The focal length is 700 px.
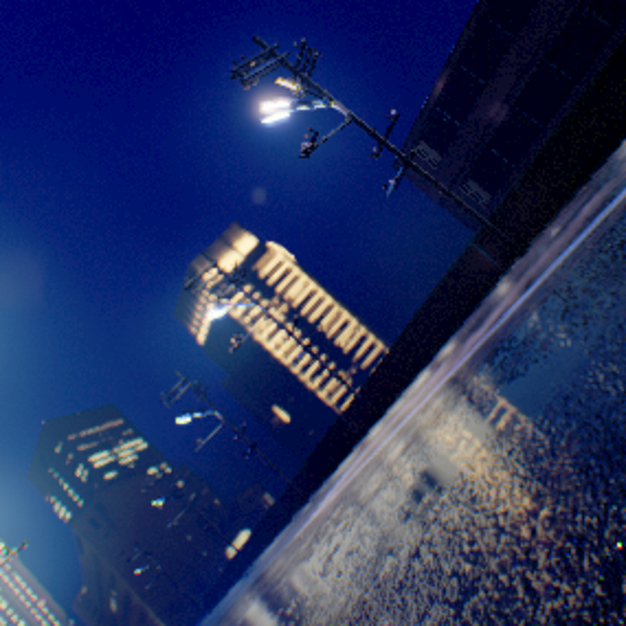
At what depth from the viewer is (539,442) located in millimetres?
2946

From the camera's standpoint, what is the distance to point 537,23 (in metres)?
24.5

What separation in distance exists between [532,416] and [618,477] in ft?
4.94

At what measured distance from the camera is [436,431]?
22.3 ft

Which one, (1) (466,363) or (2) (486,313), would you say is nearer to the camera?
(1) (466,363)

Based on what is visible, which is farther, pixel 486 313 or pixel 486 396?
pixel 486 313

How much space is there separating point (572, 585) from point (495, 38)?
1125 inches

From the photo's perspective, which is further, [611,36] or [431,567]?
[611,36]

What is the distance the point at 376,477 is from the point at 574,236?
12.5ft

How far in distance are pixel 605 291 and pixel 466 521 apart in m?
1.60

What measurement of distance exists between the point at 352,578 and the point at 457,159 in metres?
28.8

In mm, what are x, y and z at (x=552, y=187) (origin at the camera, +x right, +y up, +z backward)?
(5908, 3122, -16621)

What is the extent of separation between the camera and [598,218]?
23.7ft

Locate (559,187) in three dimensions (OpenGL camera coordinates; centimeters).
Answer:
(603, 310, -1649)

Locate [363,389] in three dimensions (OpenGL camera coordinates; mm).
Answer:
(2127, -2725, -29185)

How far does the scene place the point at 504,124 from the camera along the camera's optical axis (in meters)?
29.4

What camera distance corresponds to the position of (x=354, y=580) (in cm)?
486

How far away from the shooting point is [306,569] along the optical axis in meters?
8.82

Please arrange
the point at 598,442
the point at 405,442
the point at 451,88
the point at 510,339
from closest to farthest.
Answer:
the point at 598,442, the point at 510,339, the point at 405,442, the point at 451,88

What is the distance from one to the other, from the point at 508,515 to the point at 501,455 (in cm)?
81

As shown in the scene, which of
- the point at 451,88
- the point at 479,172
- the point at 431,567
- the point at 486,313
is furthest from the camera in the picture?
the point at 479,172

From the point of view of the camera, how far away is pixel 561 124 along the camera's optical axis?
15.3 metres

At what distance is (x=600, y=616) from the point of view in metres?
1.53
